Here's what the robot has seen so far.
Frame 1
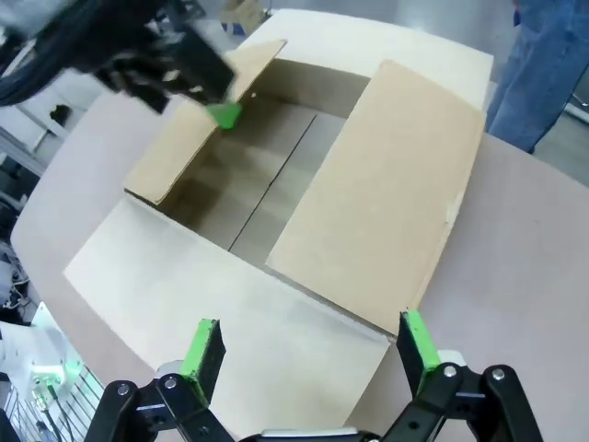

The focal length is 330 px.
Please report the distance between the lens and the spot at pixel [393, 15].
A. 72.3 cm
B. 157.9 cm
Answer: B. 157.9 cm
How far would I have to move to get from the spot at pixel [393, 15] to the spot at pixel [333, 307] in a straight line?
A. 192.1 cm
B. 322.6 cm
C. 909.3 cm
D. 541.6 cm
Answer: A. 192.1 cm
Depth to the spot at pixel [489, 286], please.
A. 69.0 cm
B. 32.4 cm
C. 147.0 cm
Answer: B. 32.4 cm
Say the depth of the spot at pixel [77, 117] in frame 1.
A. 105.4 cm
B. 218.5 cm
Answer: B. 218.5 cm
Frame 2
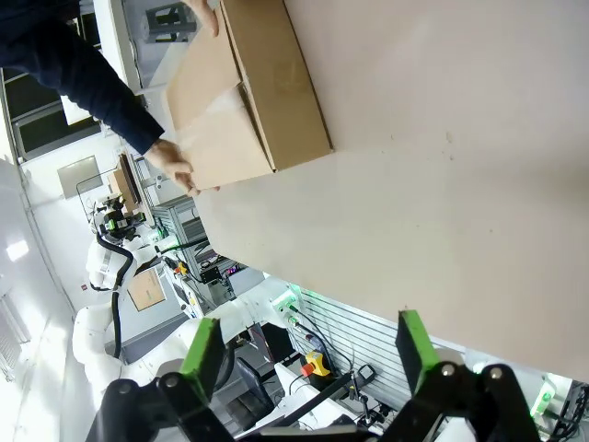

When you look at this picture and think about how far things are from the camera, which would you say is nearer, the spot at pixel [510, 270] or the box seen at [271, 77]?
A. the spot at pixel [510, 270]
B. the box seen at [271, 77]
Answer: A. the spot at pixel [510, 270]
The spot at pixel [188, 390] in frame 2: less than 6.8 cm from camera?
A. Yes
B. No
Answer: B. No
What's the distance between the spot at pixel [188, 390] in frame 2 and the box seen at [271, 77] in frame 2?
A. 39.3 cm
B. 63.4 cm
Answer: A. 39.3 cm
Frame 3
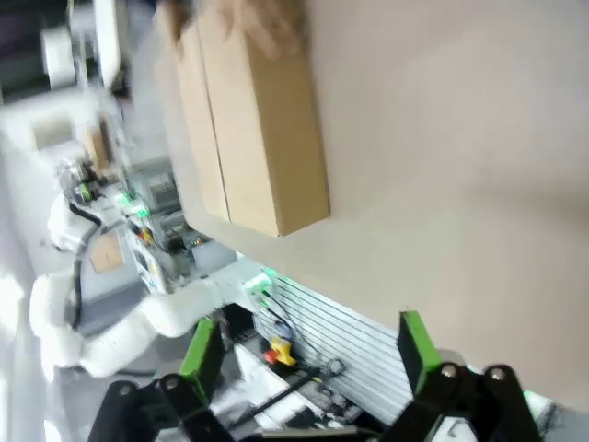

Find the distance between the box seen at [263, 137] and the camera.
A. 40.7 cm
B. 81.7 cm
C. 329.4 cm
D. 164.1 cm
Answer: A. 40.7 cm
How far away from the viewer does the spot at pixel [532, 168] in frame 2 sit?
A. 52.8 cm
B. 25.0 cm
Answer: B. 25.0 cm
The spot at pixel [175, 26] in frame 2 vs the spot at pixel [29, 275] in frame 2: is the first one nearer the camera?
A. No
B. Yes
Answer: B. Yes
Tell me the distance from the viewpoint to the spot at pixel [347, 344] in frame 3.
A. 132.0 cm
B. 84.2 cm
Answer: B. 84.2 cm
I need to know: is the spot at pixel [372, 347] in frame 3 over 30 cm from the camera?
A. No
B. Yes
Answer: B. Yes
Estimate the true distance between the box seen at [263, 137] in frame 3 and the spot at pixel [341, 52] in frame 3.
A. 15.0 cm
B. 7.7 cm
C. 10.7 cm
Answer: A. 15.0 cm
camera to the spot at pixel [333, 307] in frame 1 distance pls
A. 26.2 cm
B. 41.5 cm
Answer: A. 26.2 cm
